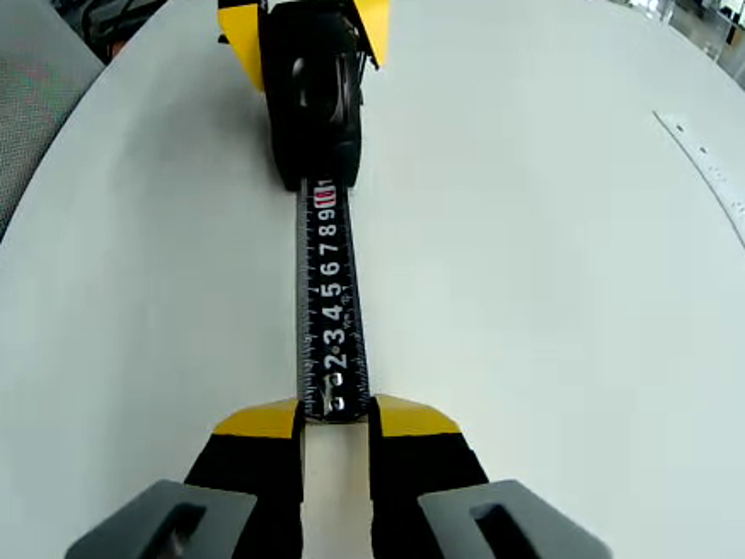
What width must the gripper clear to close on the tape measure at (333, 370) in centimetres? 2.4
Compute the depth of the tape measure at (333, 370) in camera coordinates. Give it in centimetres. 11.8
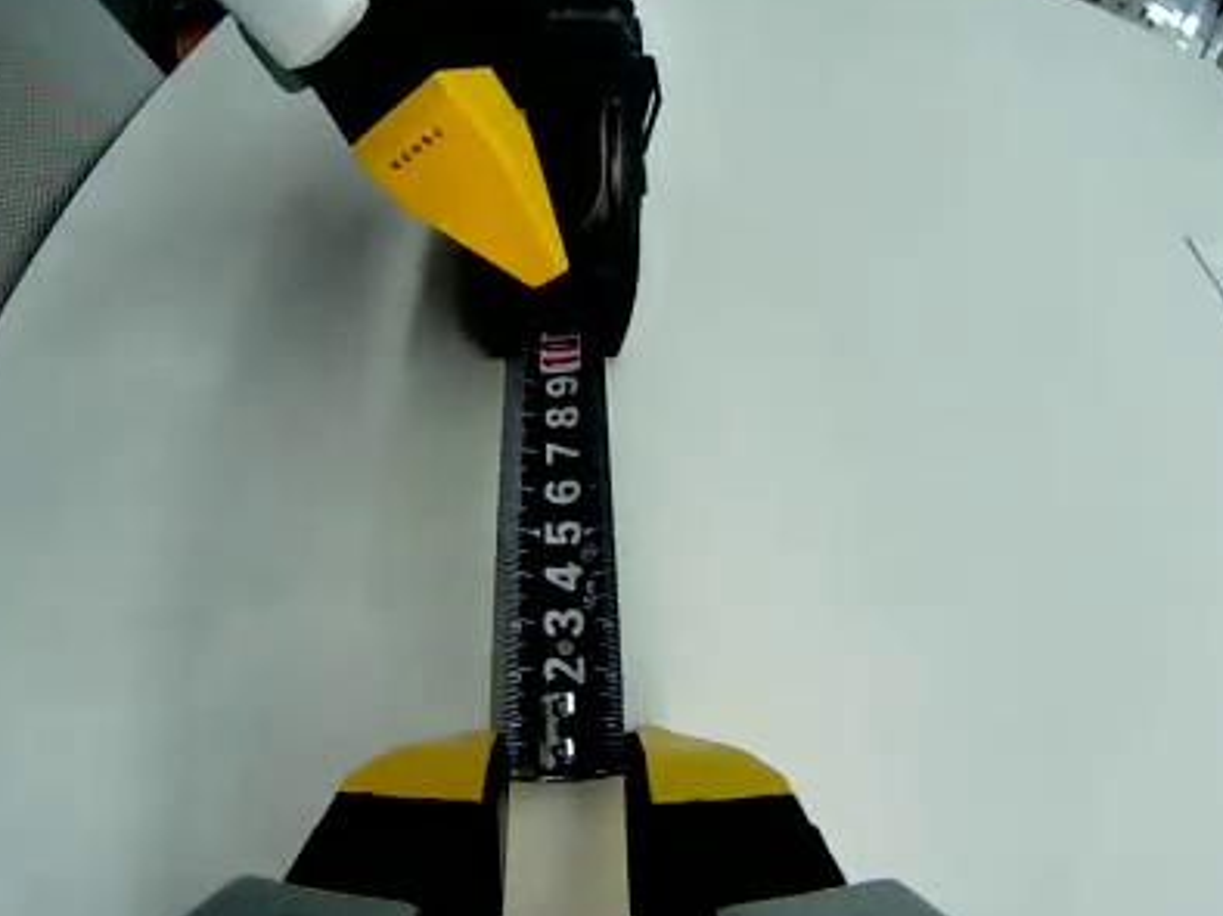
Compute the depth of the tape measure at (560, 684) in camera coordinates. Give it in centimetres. 11.9
